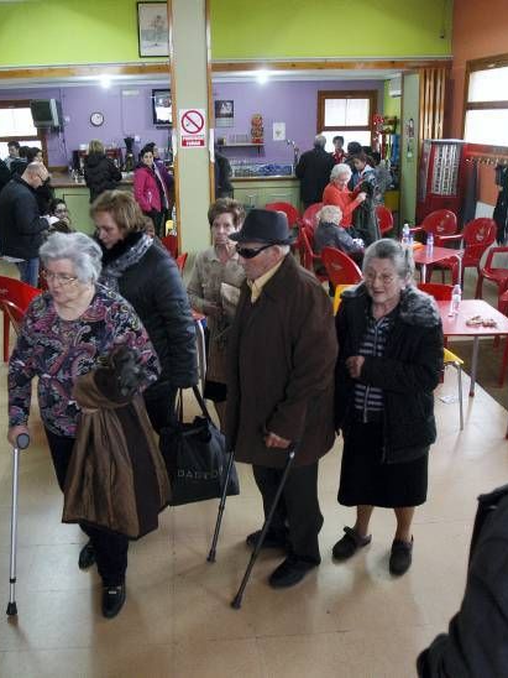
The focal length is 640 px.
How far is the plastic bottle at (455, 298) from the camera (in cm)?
423.0
